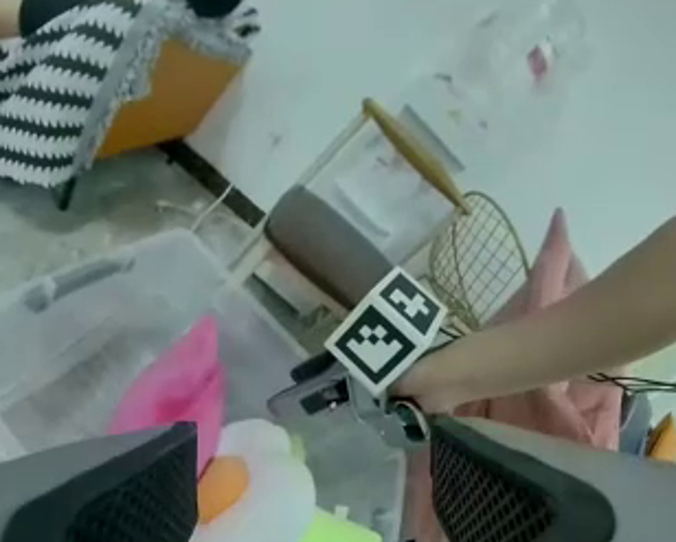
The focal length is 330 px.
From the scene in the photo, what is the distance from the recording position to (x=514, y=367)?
0.252m

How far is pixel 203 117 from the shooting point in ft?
3.590

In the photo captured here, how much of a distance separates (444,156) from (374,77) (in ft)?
1.305

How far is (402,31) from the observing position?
939mm

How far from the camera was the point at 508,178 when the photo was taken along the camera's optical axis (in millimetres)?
1180

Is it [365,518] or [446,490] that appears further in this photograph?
[365,518]

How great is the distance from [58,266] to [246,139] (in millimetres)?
793

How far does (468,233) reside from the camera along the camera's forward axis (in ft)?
3.779

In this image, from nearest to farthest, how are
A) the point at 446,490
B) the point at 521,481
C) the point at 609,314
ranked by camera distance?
1. the point at 521,481
2. the point at 446,490
3. the point at 609,314

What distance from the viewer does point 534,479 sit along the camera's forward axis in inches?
2.07

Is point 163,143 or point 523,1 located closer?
point 523,1

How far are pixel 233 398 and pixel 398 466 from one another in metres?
0.354

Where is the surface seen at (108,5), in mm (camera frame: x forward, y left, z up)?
(386, 376, 449)

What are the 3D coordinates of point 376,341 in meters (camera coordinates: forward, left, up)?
(0.270, -0.032, -0.058)

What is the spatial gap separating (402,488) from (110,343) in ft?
2.072

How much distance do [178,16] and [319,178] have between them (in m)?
0.557

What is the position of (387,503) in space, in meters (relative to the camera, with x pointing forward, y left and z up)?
(0.520, -0.093, -0.409)

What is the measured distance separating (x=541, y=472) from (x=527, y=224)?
1433 mm

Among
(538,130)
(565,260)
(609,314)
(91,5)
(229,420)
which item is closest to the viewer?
(609,314)

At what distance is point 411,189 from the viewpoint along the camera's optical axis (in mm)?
957

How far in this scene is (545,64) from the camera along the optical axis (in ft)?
2.578

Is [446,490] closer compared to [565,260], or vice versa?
[446,490]

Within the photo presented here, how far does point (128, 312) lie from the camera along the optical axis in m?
0.551
